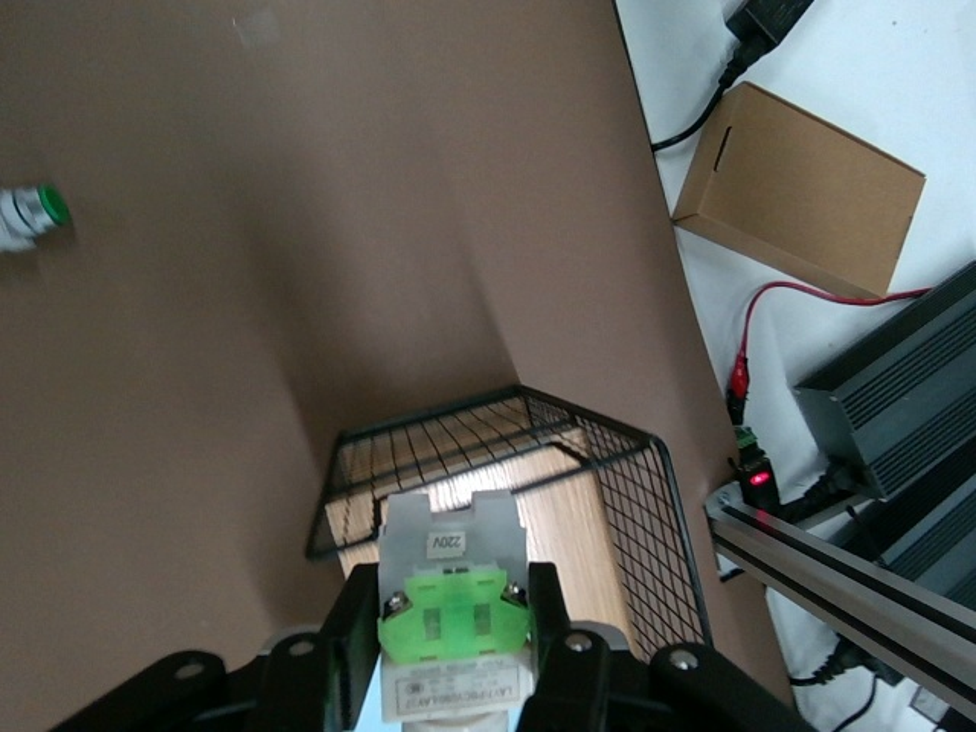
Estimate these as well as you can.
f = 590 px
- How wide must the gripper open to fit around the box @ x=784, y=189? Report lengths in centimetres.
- I'd say 12.6 centimeters.
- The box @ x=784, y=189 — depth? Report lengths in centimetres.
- Depth: 49.5 centimeters.
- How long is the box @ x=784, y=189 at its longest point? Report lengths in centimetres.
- 20.1 centimeters, roughly.
